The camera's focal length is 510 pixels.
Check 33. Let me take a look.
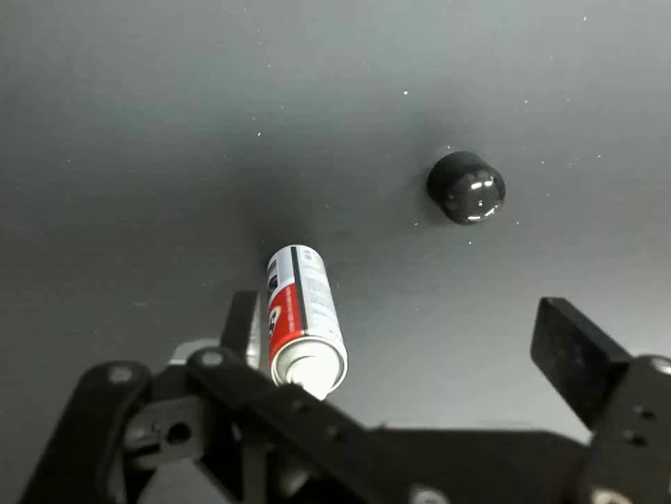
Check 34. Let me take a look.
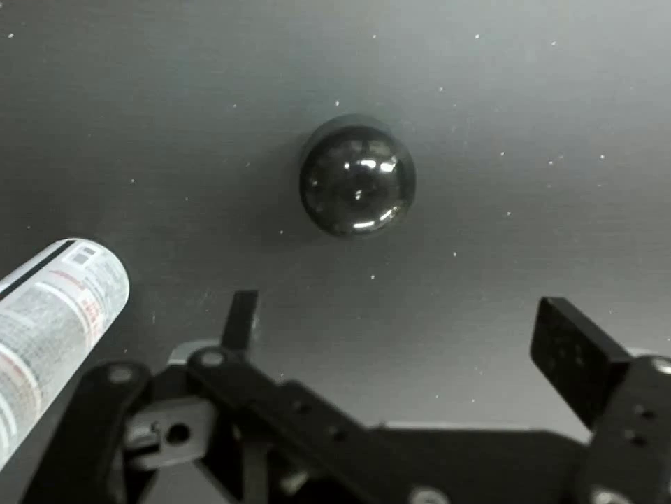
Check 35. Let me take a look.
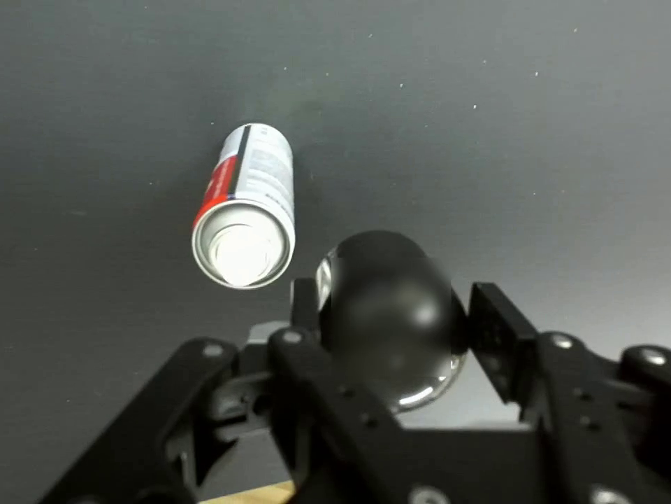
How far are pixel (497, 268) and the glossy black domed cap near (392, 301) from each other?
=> 315mm
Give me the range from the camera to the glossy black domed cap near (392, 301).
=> 162mm
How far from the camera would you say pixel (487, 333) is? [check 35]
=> 154mm
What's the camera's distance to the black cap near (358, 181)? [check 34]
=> 218mm
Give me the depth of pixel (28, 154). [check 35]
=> 367mm
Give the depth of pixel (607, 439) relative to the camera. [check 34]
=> 87mm
